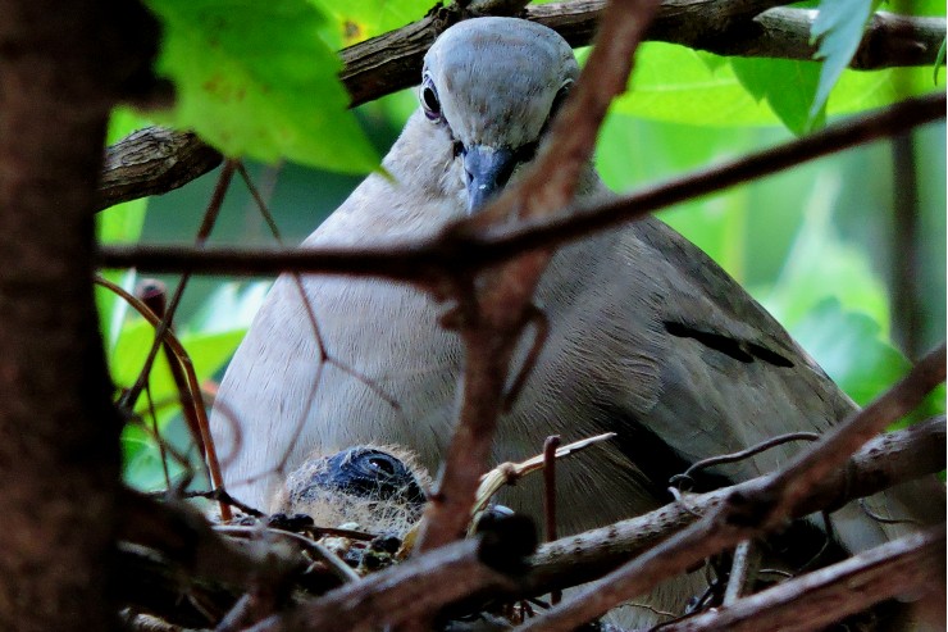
Seen from the camera, the dove at (591, 300) lies at a depth of 530 mm.
The depth of the twig at (191, 385) is 431 mm.
The depth of the spot at (629, 457) is 502 mm.
The distance between the lens and the spot at (122, 148) is 435 mm.
From where the picture was taken, the spot at (760, 46) is about 482 mm away.
Straight-line distance, the twig at (191, 385) to the dove at (591, 300): 143 mm.
The spot at (122, 148) and the spot at (760, 46) sit about 170 mm from each other.
The distance between the lens and the spot at (665, 430) is 502 mm.
